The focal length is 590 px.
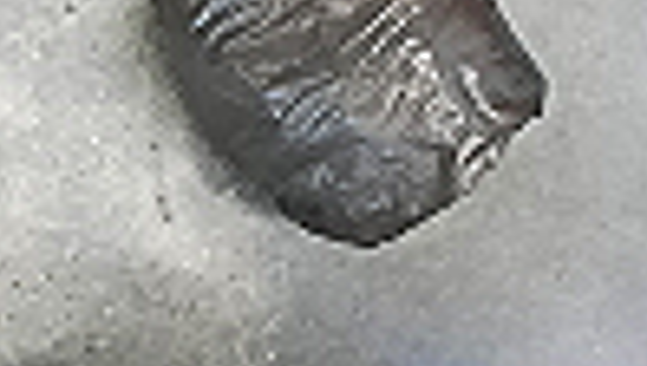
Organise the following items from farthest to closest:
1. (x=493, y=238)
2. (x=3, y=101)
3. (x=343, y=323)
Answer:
(x=493, y=238)
(x=343, y=323)
(x=3, y=101)

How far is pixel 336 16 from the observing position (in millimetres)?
466

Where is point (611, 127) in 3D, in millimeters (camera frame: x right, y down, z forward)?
(442, -88, 960)

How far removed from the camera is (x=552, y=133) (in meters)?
0.898

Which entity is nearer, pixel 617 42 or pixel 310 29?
pixel 310 29

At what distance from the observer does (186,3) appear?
1.554 feet

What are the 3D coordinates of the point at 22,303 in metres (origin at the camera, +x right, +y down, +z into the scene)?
(-0.288, 0.116, 0.554)

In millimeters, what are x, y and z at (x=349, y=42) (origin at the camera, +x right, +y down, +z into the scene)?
(20, -112, 468)

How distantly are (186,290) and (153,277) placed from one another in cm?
3.9

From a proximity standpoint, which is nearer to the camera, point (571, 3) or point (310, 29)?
point (310, 29)

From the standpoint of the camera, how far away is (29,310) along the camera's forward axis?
55.7 centimetres

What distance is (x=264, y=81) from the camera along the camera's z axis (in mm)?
479

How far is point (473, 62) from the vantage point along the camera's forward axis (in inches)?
18.94

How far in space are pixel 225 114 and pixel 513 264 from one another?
0.529m

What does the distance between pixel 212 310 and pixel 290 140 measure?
24.3cm

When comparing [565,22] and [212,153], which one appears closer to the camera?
[212,153]

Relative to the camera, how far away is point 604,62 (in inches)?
37.01

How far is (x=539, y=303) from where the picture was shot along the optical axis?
909 millimetres

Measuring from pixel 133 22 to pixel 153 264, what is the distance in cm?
25.0

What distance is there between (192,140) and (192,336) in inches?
8.21

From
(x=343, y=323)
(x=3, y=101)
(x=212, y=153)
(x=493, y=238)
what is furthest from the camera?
(x=493, y=238)

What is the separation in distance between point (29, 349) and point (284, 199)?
0.939 feet

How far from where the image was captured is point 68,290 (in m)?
0.571
